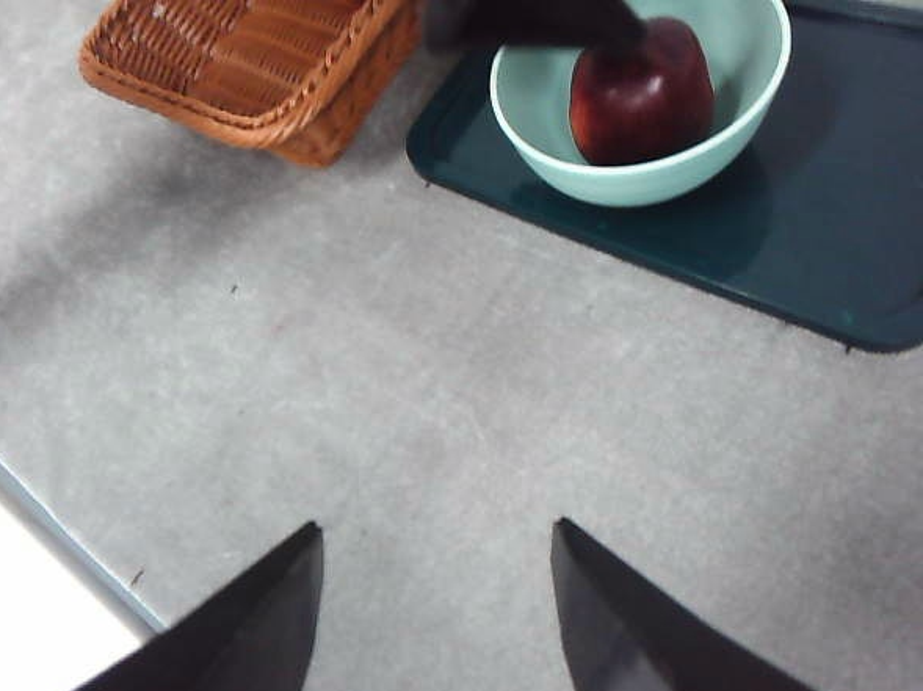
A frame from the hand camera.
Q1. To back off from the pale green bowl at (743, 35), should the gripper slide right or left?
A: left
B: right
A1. A

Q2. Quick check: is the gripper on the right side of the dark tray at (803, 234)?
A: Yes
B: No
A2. B

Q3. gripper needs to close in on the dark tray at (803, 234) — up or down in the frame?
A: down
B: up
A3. B

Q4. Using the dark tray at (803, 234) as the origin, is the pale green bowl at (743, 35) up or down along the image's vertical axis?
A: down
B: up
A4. B

